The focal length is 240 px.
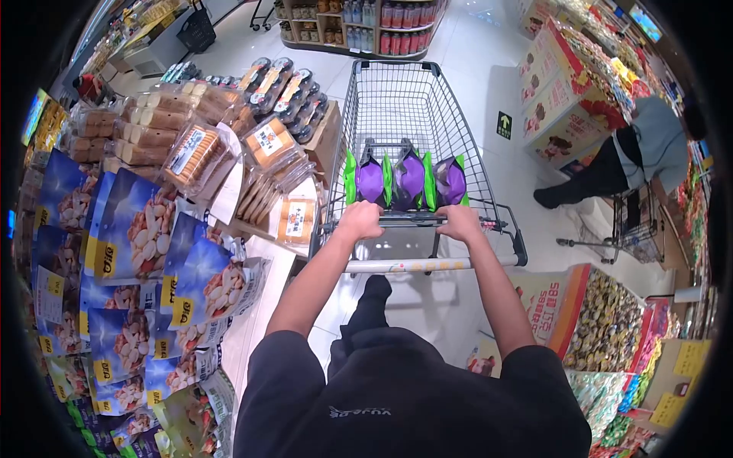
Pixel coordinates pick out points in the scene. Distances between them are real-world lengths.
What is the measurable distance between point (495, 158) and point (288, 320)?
5.776 ft

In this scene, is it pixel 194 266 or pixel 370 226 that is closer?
pixel 194 266

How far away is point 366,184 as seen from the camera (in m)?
0.73

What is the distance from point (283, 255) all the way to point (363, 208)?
0.965 feet

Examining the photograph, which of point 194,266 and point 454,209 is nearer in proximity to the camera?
point 194,266

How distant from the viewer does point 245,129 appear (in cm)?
70.1

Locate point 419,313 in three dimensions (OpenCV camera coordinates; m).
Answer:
(0.302, 0.482, 1.333)

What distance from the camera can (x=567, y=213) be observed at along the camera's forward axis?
1299 mm

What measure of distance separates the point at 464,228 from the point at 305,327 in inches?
14.78

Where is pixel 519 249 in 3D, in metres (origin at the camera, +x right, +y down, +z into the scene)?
(0.369, 0.041, 0.489)

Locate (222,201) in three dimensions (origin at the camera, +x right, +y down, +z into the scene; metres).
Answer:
(-0.380, -0.082, 0.520)

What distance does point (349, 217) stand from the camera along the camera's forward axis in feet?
1.66

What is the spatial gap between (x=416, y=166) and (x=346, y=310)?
92.6 cm

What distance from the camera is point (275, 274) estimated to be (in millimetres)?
642

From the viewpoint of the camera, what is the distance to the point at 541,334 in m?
0.73

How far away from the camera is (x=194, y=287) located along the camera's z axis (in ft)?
1.18

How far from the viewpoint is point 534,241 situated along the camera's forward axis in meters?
1.46

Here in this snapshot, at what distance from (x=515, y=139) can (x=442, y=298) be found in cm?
133.5

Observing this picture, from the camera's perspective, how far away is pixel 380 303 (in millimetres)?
1029

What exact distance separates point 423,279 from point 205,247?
1.23 meters
